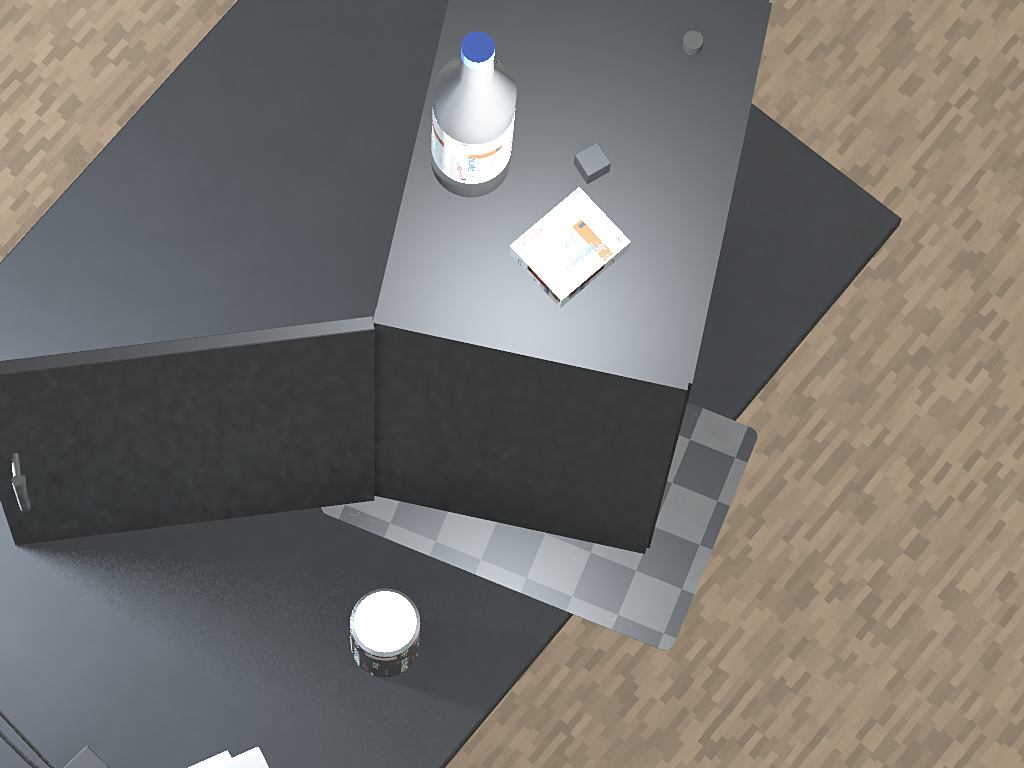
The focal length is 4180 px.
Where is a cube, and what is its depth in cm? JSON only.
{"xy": [592, 163], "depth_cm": 397.7}
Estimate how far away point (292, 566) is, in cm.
453.9
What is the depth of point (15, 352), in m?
4.597
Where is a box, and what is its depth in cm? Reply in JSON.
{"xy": [569, 247], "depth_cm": 395.2}
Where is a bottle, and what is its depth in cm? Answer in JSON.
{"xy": [473, 119], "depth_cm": 379.9}
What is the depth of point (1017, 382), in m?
5.587
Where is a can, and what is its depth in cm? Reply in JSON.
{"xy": [385, 632], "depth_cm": 440.9}
